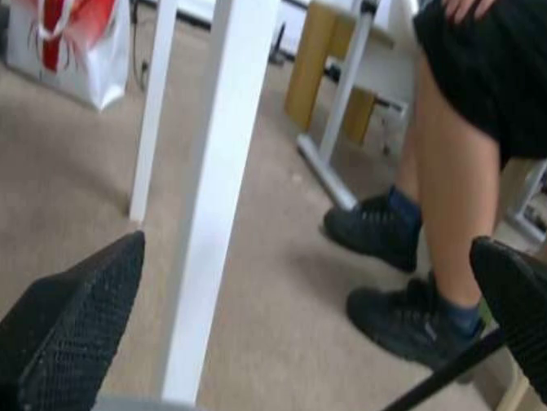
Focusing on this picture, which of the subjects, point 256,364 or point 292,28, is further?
point 292,28

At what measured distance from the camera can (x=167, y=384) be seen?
0.30 metres

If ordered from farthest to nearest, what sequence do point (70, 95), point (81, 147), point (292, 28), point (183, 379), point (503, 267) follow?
point (292, 28) > point (70, 95) > point (81, 147) > point (183, 379) > point (503, 267)

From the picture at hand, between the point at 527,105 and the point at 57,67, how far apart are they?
118.3 cm

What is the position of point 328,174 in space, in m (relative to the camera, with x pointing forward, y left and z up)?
(1.392, -0.195, 0.079)

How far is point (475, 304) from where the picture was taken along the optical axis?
761 mm

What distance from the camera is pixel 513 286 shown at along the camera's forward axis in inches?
3.90

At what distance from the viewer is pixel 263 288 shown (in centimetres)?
82.6

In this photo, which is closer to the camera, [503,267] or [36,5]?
[503,267]

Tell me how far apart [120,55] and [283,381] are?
3.257 feet

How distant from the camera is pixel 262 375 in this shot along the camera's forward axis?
635 mm

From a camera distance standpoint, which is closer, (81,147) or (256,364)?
(256,364)

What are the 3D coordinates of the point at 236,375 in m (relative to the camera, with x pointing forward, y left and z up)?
(0.617, 0.058, -0.202)

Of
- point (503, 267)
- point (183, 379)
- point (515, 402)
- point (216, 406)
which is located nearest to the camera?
point (503, 267)

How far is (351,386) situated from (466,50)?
0.46m

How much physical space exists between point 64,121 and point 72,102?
13.0 centimetres

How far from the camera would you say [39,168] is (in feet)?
2.86

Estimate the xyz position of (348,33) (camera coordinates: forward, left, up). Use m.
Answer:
(1.774, -0.333, 0.565)

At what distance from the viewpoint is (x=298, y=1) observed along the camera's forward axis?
3.00m

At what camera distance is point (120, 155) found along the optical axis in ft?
3.45

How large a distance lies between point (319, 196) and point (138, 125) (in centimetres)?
60.2

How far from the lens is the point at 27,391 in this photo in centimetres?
6.7

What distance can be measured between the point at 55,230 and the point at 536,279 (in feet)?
2.62
